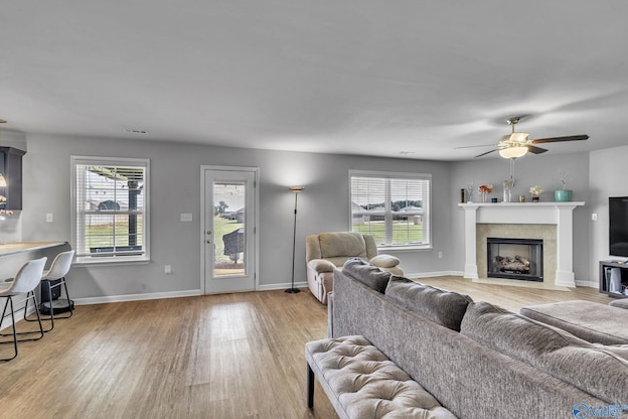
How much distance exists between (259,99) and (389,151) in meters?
3.10

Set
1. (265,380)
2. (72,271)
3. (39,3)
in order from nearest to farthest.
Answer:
1. (39,3)
2. (265,380)
3. (72,271)

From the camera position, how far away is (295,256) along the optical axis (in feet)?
17.3

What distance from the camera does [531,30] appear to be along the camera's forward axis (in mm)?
1787

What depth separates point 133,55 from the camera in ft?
6.76

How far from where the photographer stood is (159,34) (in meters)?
1.81

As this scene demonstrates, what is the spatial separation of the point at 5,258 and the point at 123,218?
1.32 metres

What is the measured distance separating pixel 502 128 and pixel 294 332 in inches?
140

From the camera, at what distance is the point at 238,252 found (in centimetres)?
498

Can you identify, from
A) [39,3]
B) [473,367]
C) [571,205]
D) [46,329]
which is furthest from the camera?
[571,205]

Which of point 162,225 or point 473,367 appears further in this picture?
point 162,225

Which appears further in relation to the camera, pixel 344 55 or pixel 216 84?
pixel 216 84

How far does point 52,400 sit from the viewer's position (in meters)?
2.13

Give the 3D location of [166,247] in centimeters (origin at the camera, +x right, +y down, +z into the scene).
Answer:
(-226, 58, 462)

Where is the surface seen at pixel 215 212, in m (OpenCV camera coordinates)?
(-1.58, 0.04, 4.87)

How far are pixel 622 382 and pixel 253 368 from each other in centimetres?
239

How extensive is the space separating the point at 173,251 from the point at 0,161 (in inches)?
90.8

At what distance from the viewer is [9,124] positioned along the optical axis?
365 cm

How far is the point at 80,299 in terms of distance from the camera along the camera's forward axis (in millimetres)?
4265

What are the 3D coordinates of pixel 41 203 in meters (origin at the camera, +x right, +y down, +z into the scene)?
(-3.73, -0.08, 4.13)

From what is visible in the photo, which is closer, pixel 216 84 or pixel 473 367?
pixel 473 367

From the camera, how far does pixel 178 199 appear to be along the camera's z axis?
4682 mm

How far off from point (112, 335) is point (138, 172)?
238cm
